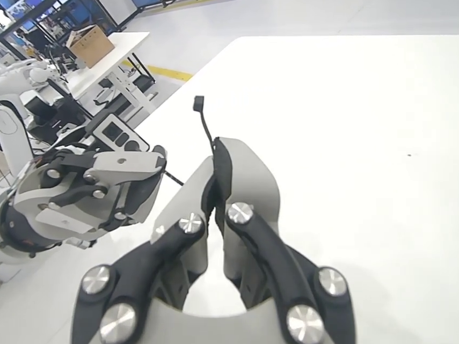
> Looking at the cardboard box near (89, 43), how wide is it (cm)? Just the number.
23
